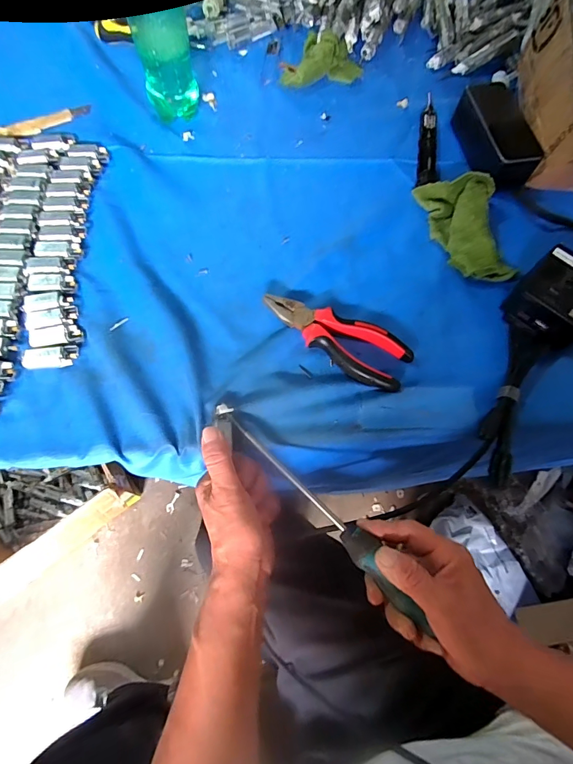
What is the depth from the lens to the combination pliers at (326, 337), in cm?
40.3
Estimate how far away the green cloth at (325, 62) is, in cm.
55.0
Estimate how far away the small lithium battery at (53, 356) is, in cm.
38.4
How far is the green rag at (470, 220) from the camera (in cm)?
45.3
